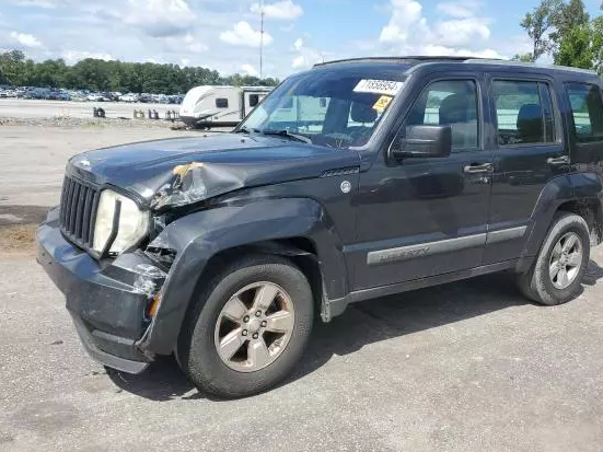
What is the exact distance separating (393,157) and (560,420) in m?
1.90

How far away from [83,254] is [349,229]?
1.62m

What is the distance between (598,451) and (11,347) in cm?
375

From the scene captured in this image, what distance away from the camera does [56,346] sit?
430cm

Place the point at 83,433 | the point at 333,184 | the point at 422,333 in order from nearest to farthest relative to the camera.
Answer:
the point at 83,433 → the point at 333,184 → the point at 422,333

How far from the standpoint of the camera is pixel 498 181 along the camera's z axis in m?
4.69

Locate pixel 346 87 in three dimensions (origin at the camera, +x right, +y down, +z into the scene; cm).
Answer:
(33, -102, 451)

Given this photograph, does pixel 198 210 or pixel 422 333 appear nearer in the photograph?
pixel 198 210

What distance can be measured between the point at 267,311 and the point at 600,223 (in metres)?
3.74

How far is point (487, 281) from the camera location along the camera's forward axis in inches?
247

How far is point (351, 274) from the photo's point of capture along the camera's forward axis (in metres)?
3.98

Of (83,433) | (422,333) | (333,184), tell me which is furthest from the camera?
(422,333)

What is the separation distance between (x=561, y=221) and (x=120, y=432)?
4.01 m

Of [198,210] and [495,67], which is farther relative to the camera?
[495,67]

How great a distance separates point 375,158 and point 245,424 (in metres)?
1.84

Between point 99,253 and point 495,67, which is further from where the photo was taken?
point 495,67

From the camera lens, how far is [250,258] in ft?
11.5

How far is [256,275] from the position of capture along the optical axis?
349 centimetres

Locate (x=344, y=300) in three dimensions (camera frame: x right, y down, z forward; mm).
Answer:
(278, 483, 3961)

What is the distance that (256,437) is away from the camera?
3.22 meters

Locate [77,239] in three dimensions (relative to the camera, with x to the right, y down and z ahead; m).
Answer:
(-1.36, 0.08, 3.76)

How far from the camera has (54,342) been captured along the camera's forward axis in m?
4.37

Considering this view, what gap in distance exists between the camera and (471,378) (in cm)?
399
